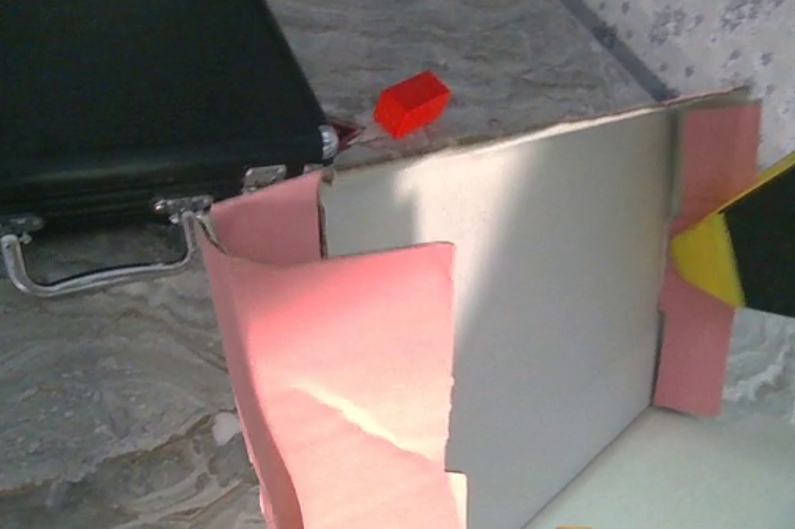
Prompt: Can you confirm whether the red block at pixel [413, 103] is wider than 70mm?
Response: No.

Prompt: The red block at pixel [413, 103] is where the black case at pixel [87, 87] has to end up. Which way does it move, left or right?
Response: Right.

